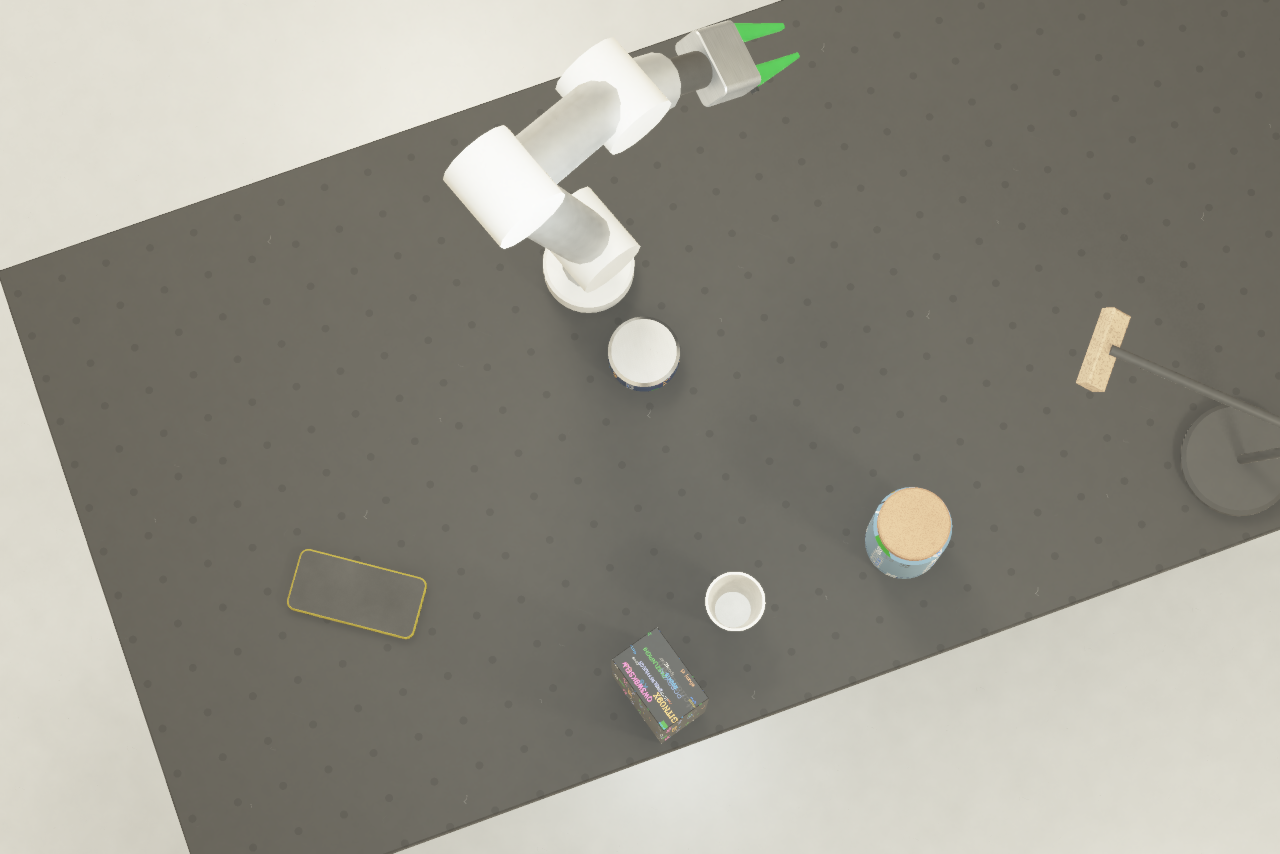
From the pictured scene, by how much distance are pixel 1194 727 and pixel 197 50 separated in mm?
1772

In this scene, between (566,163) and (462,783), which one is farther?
(462,783)

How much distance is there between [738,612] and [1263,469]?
639mm

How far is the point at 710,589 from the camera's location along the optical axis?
10.743 ft

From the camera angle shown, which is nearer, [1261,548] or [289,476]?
[289,476]

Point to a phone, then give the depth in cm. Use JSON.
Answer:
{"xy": [357, 594], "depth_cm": 333.9}

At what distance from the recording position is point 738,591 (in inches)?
131.58

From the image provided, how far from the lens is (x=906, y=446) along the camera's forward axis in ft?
11.109

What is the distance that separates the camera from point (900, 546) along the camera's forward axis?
322.5 centimetres

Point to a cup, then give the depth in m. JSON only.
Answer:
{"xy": [735, 601], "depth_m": 3.345}

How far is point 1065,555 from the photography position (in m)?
3.362

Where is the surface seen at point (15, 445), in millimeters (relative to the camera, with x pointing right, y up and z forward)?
(-908, -27, 4172)

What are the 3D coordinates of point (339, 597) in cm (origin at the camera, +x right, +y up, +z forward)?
(-35.0, -19.8, 333.8)

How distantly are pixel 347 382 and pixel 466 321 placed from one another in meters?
0.158

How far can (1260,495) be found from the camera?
336.0cm

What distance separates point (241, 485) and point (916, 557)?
0.797 m

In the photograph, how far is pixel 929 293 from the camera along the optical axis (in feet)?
11.227

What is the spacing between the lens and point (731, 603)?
10.973 ft

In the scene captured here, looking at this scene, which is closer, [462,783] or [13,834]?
[462,783]
